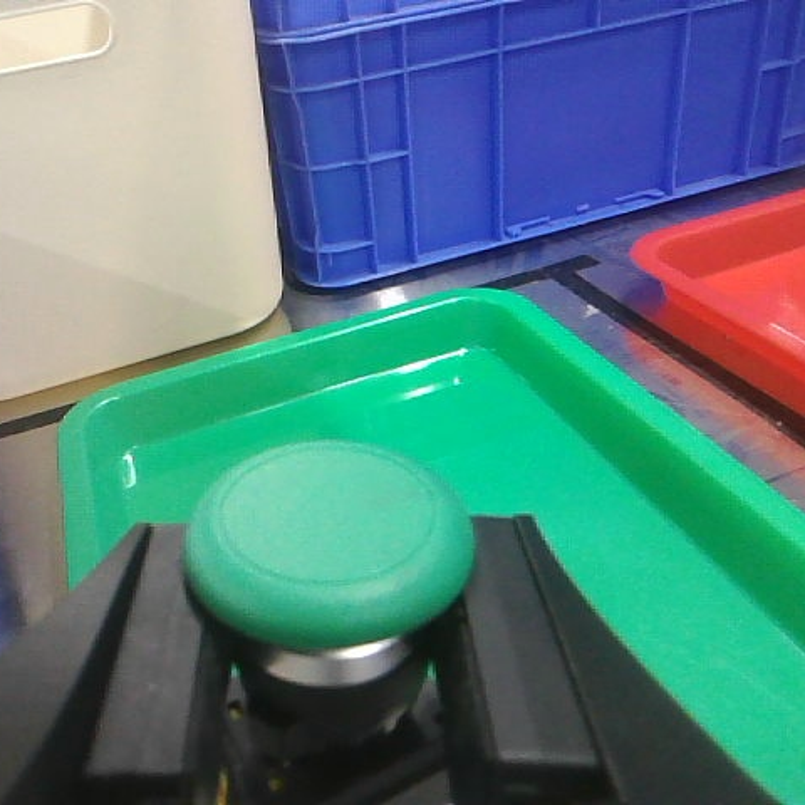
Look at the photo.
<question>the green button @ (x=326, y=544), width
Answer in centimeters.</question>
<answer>About 3.7 cm.</answer>
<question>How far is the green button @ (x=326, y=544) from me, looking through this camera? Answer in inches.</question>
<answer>About 4.2 in.</answer>
